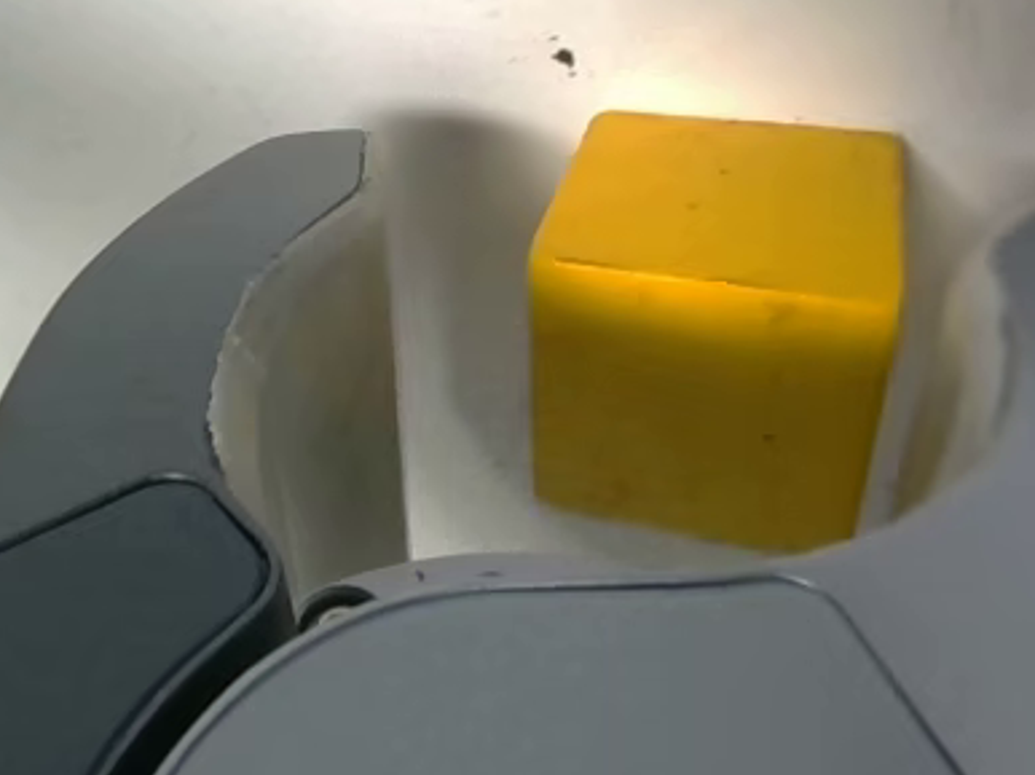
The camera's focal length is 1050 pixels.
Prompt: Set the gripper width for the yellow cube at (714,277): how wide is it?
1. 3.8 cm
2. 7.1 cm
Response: 1

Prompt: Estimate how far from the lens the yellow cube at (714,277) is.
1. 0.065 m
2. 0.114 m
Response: 2

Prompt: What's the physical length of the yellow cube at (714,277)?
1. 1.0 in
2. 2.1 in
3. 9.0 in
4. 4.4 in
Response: 2

